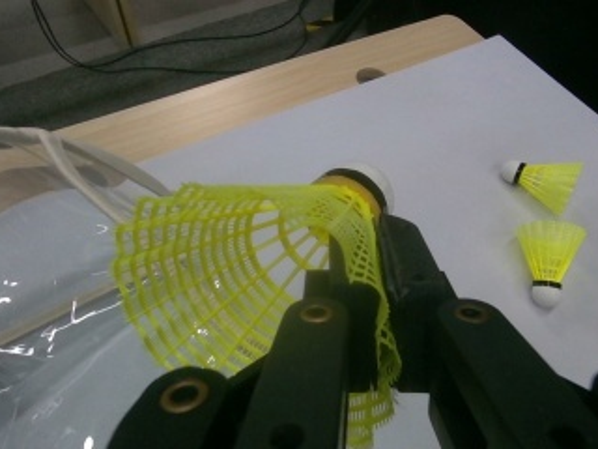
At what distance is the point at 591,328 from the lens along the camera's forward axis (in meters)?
0.381

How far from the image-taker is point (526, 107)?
0.545m

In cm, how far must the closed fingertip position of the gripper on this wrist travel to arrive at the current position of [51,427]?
31.4

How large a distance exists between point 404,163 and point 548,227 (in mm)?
168

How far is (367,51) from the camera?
0.609 m

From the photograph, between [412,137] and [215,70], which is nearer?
[412,137]

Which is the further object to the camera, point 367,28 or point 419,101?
point 367,28

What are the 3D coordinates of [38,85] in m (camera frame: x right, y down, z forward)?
(-0.860, -0.462, 1.407)

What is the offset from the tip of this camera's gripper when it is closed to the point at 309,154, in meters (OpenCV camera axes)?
(-0.006, -0.087, 0.351)

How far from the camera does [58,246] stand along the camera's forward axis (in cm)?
37.6

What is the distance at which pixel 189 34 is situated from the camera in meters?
1.615

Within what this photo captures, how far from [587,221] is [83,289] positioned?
53.6 cm

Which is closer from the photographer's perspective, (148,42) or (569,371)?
(569,371)

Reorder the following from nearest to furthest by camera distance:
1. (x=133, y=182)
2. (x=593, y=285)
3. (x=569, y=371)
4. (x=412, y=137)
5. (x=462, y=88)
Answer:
(x=133, y=182)
(x=569, y=371)
(x=593, y=285)
(x=412, y=137)
(x=462, y=88)

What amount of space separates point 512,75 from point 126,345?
0.610 m

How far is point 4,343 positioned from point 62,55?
4.831 feet

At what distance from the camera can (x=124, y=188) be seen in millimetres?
278

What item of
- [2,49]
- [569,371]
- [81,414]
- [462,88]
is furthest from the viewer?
[2,49]

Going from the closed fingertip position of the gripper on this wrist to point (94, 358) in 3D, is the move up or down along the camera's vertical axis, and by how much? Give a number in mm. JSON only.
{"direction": "down", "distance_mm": 99}

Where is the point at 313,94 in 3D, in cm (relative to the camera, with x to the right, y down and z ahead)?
(2.0, -17.5, 54.7)

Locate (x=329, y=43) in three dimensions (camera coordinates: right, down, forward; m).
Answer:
(0.123, -0.711, 1.590)

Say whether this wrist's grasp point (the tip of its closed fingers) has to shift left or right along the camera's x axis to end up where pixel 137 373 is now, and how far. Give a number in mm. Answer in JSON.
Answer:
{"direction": "left", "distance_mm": 146}

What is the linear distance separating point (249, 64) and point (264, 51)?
0.105m

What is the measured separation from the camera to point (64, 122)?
1.337 meters

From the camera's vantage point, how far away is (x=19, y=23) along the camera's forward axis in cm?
153.1

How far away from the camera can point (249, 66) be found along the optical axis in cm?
156.4

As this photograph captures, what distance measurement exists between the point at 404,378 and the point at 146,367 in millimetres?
302
